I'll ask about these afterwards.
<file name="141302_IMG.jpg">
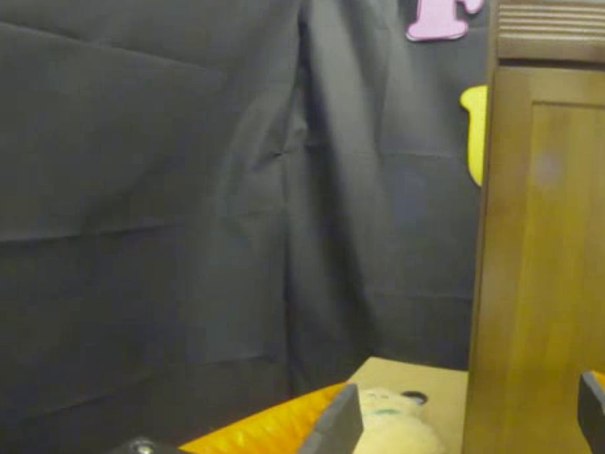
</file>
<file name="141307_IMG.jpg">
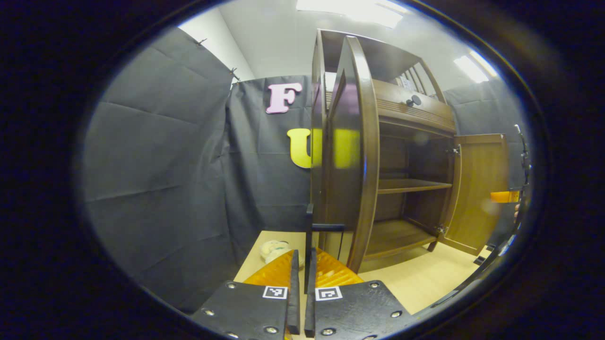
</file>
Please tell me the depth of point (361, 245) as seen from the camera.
0.099 m.

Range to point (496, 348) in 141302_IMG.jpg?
0.311 m.

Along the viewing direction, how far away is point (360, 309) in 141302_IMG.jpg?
1.123 m.

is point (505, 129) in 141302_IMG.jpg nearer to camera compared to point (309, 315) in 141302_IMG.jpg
Yes.

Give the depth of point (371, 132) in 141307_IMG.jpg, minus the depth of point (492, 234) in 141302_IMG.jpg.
-0.195 m.

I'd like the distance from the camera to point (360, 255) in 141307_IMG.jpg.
0.099 m.

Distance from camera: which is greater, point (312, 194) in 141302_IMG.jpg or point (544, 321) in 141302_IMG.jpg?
Point (312, 194) in 141302_IMG.jpg.

